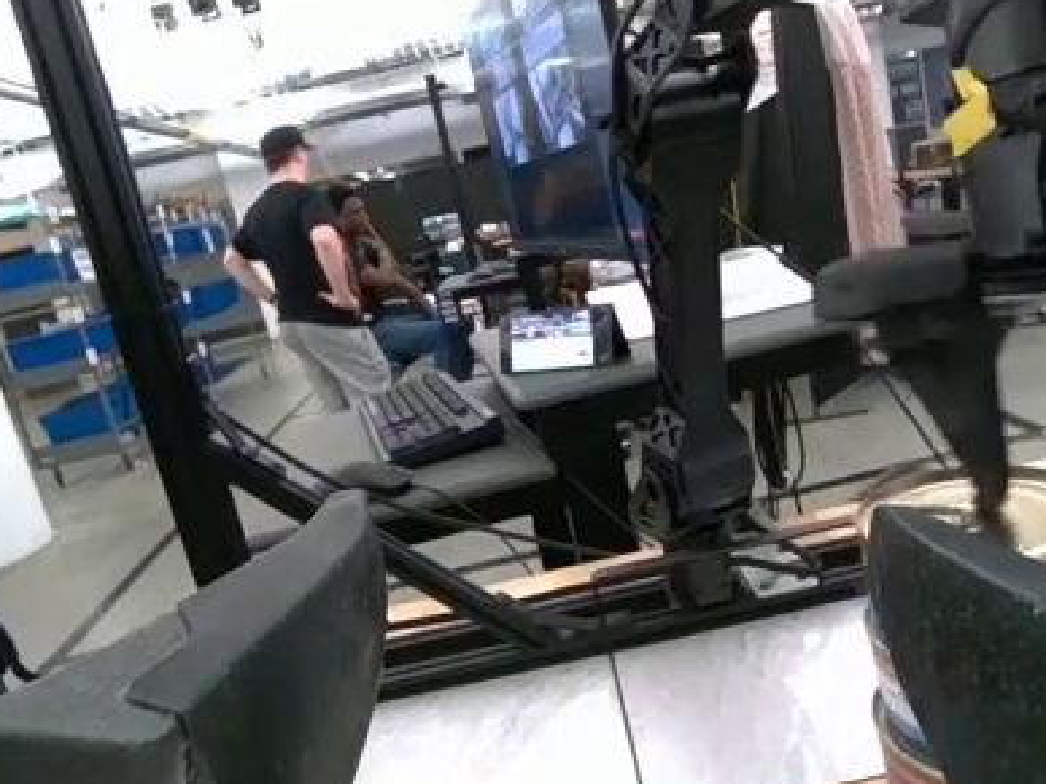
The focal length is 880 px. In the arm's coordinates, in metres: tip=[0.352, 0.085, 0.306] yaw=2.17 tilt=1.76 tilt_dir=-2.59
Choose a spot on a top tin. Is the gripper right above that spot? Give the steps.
Top tin: pixel (1017, 524)
Spot straight below the gripper: below the picture
Gap right in the picture ~ 0.134 m
Gap up in the picture ~ 0.188 m
Picture right, in the arm's axes = (cos(yaw), sin(yaw)) = (cos(2.17), sin(2.17)) = (-0.564, 0.826)
Picture up, in the arm's axes = (-sin(yaw), cos(yaw)) = (-0.826, -0.564)
Move = gap right * picture right + gap up * picture up = 0.134 * (-0.564, 0.826) + 0.188 * (-0.826, -0.564) = (-0.231, 0.005) m
Target = tip + move = (0.352, 0.085) + (-0.231, 0.005) = (0.121, 0.090) m
Distance to move = sqrt((-0.231)**2 + 0.005**2) = 0.231 m
Lined up (within 0.02 m)? 0.231 >= 0.02, so no
